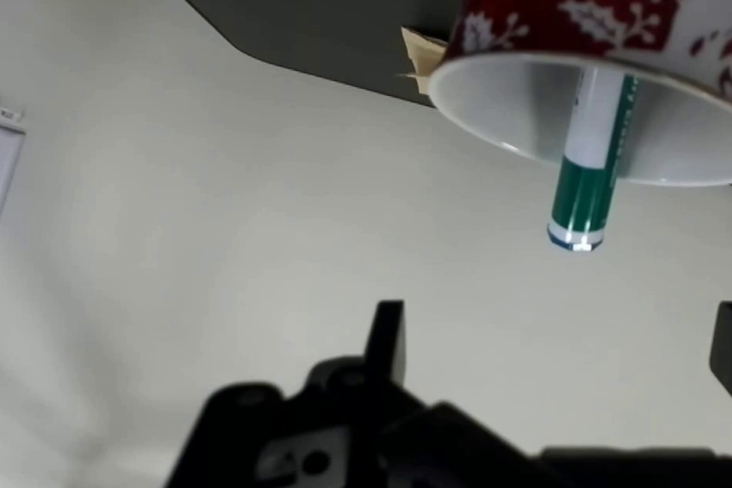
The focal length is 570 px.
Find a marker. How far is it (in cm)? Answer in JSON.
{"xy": [581, 193], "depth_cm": 17.8}
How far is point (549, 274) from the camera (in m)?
0.63
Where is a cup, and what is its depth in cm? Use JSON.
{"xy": [527, 22], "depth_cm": 12.6}
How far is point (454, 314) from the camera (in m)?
0.64
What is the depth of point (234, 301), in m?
0.66
